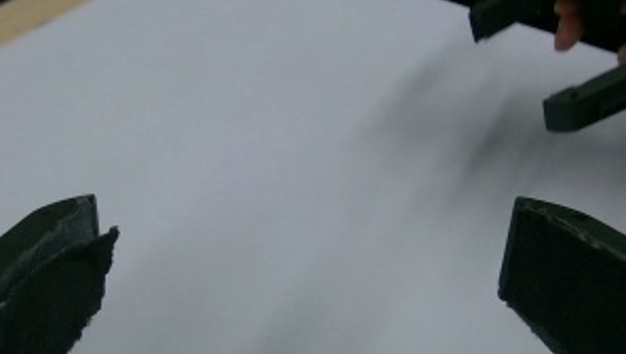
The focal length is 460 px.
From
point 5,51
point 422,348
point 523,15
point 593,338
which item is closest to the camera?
point 593,338

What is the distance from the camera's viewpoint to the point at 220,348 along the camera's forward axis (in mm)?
227

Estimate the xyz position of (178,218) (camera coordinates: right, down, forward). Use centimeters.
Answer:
(-8.4, 2.5, 27.6)

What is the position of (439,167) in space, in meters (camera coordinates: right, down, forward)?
(0.087, -0.006, 0.330)

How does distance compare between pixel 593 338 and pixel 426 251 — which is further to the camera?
pixel 426 251

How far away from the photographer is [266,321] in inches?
9.44

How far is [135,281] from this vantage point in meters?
0.244

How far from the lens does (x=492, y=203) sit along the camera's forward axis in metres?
0.313

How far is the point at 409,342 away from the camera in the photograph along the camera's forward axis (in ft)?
0.799

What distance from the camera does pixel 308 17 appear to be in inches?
17.48

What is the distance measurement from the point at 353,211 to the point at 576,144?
0.604ft

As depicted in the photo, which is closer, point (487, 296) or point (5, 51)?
point (487, 296)

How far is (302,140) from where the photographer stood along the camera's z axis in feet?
1.093

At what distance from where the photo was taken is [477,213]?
306 mm

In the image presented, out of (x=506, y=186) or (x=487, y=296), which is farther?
(x=506, y=186)

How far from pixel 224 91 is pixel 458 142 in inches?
7.15

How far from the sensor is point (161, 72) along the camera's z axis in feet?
1.206

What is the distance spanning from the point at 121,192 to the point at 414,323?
0.192 meters

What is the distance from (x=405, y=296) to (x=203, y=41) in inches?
11.00

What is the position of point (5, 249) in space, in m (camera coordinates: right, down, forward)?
(-0.048, 0.011, 0.066)

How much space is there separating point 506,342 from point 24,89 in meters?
0.373

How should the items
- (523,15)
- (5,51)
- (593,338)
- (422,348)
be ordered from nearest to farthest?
(593,338) < (422,348) < (523,15) < (5,51)
